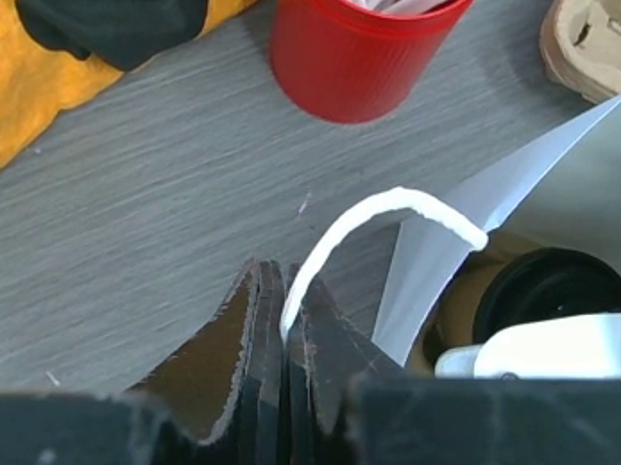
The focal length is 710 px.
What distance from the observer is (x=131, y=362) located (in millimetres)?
436

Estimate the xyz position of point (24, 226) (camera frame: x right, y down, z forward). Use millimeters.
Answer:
(-182, -4, 442)

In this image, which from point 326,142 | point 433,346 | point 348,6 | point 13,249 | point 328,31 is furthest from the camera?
point 326,142

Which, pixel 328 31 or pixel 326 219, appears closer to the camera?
pixel 328 31

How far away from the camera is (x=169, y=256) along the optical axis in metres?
0.449

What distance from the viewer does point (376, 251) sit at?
46.5 centimetres

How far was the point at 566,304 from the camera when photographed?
1.128 feet

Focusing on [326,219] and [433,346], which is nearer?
[433,346]

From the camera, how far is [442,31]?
0.365 m

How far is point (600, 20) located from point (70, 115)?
0.370m

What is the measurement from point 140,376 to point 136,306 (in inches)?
1.68

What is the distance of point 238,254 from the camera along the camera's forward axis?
45.5 cm

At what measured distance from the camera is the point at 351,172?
47.3 cm

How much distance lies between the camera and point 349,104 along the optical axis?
0.447 m

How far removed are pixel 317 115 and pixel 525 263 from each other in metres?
0.188

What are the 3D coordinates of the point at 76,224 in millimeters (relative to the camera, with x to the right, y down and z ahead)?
(-150, -5, 446)

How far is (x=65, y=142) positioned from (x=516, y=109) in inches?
12.20
